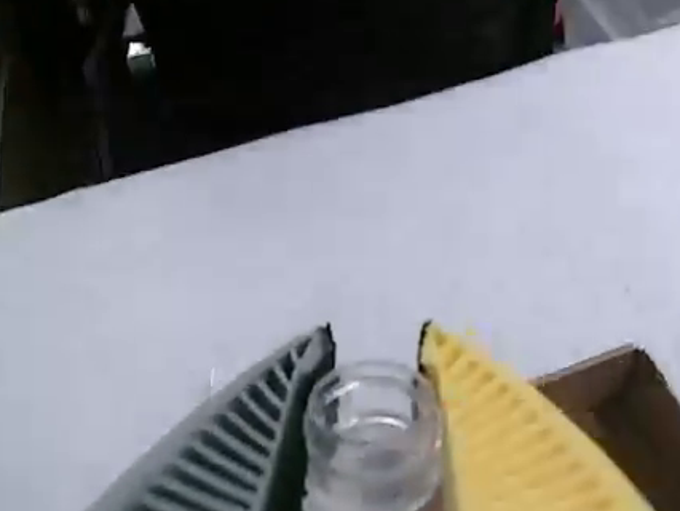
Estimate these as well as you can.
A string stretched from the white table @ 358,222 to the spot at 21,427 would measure 22.5 cm.
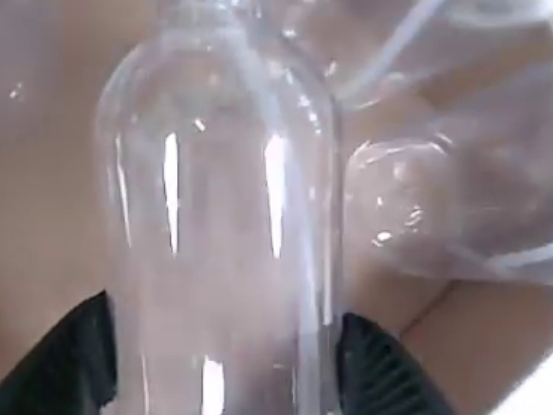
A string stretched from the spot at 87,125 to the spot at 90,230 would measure 2.9 cm.
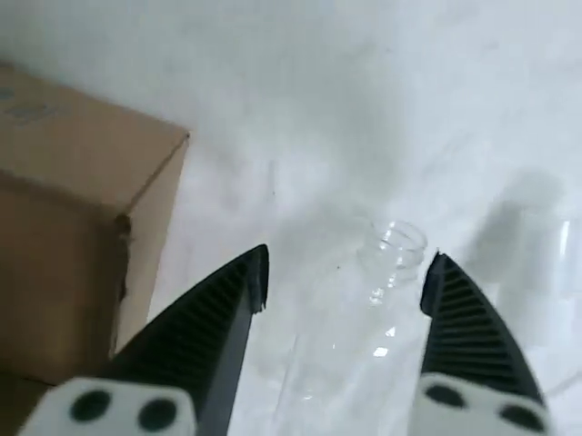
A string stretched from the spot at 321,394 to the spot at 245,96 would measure 13.7 cm.
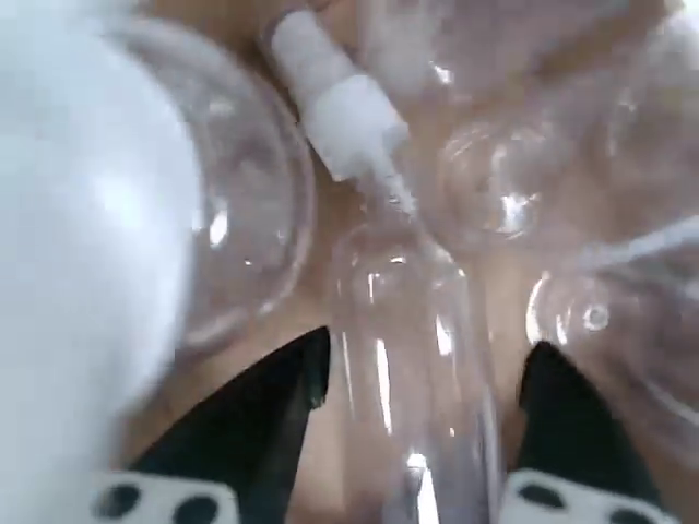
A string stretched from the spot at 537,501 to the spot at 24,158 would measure 15.7 cm.
